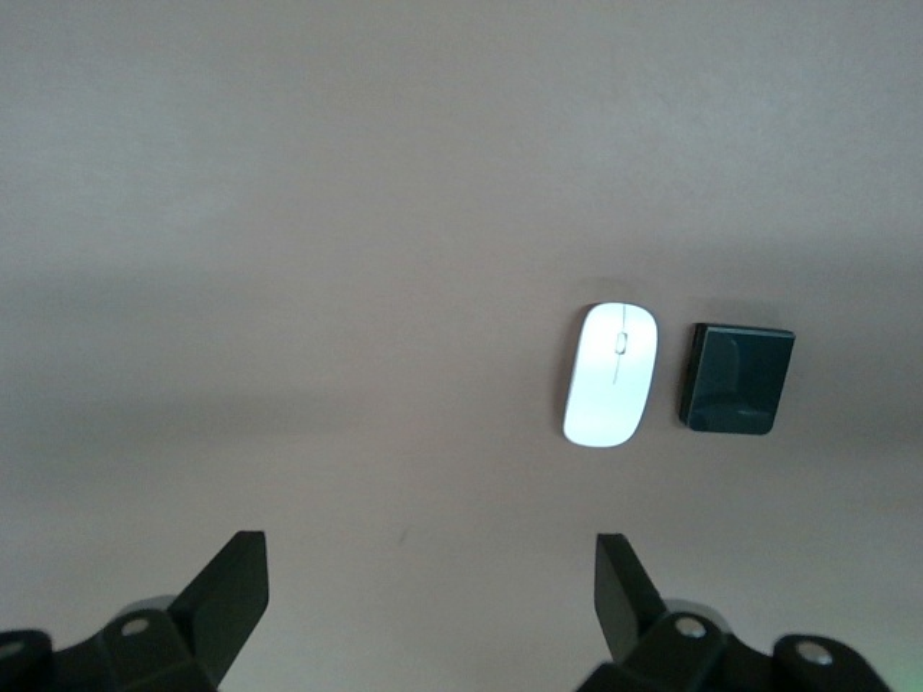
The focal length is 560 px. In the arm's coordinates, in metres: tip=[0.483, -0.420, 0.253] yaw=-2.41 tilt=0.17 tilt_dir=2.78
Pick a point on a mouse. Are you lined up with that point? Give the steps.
Mouse: pixel (616, 346)
Spot straight below the gripper: (424, 355)
Error right in the picture ≈ 0.137 m
Error up in the picture ≈ 0.007 m
Picture right, in the arm's axes = (cos(yaw), sin(yaw)) = (cos(-2.41), sin(-2.41)) = (-0.744, -0.668)
Picture up, in the arm's axes = (-sin(yaw), cos(yaw)) = (0.668, -0.744)
Move = error right × picture right + error up × picture up = 0.137 × (-0.744, -0.668) + 0.007 × (0.668, -0.744) = (-0.097, -0.097) m
Target = tip + move = (0.483, -0.420) + (-0.097, -0.097) = (0.386, -0.517) m
Distance to move = √((-0.097)² + (-0.097)²) = 0.137 m
Lined up (within 0.02 m)? 0.137 ≥ 0.02, so no
